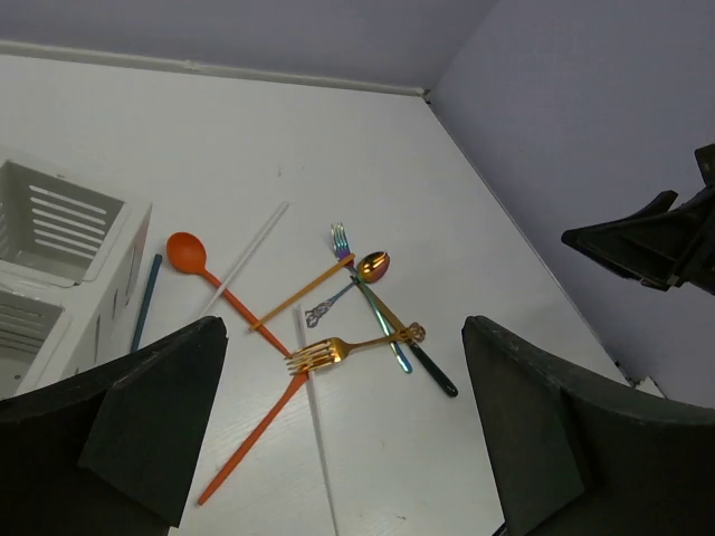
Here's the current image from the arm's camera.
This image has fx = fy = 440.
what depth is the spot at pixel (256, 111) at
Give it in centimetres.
64.6 centimetres
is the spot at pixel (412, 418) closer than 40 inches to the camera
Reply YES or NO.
YES
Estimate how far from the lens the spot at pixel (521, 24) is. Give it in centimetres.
82.6 centimetres
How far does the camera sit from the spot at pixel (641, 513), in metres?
0.060 metres
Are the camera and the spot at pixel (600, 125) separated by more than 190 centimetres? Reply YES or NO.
NO
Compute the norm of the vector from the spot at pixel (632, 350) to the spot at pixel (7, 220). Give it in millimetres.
910 millimetres
